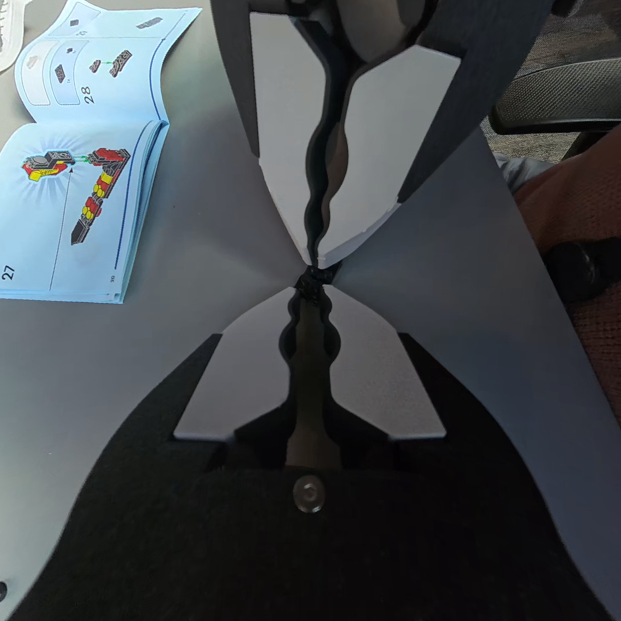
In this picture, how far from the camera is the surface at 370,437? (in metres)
About 0.065 m.
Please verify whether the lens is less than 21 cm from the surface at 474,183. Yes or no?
Yes.
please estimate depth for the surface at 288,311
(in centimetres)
Its depth is about 10.5 cm.
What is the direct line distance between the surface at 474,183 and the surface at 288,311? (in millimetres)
About 147 mm apart.
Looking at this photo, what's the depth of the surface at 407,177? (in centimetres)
9.2 cm or so.
